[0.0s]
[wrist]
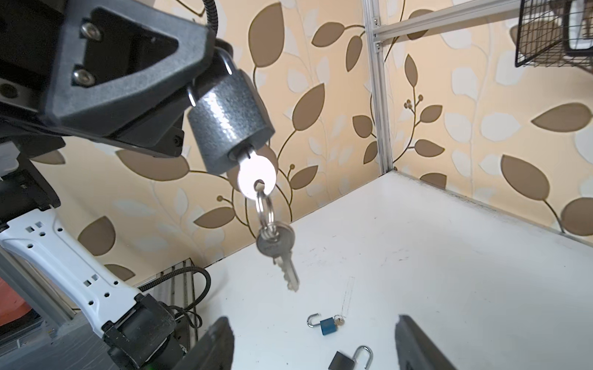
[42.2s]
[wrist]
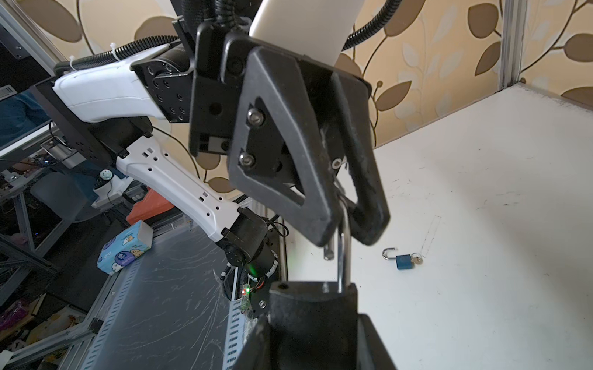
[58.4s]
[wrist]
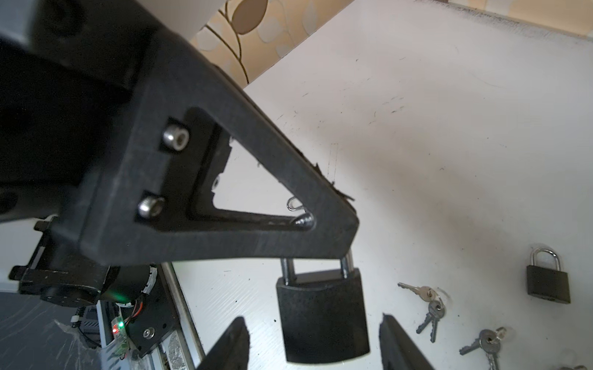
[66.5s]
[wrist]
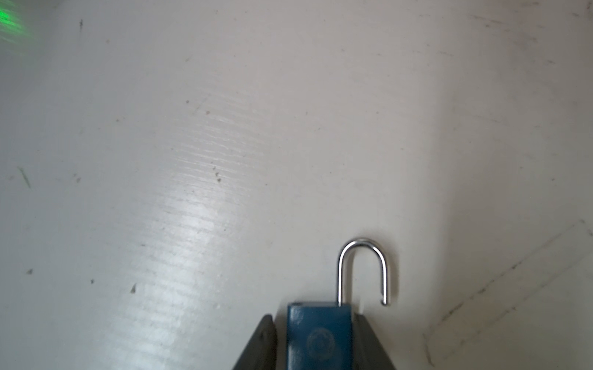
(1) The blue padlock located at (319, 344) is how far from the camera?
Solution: 8.8 centimetres.
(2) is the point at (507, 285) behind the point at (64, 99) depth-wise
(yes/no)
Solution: No.
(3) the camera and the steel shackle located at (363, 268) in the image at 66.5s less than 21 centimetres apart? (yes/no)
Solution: Yes.
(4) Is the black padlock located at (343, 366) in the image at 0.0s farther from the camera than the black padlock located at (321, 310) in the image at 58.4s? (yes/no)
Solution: Yes.
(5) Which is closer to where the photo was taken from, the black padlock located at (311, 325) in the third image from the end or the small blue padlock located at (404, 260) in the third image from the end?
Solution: The black padlock.
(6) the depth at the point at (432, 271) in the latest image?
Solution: 10.0 centimetres.
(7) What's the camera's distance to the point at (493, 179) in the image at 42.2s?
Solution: 46.2 centimetres.
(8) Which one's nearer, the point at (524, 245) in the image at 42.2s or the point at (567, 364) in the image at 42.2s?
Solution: The point at (567, 364) in the image at 42.2s.
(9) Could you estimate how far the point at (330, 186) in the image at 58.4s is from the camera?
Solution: 8.5 centimetres.
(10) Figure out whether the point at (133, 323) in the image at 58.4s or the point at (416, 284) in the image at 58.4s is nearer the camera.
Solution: The point at (416, 284) in the image at 58.4s.
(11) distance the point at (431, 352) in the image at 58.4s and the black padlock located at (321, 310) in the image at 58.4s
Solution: 24.1 centimetres.
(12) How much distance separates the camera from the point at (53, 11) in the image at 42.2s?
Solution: 54.4 centimetres.
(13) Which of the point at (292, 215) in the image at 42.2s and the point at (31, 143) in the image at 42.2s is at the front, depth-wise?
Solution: The point at (292, 215) in the image at 42.2s.
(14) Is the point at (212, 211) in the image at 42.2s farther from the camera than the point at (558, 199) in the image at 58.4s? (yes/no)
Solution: Yes.
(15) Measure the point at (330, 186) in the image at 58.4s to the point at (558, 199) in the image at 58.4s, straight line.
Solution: 35.2 centimetres.
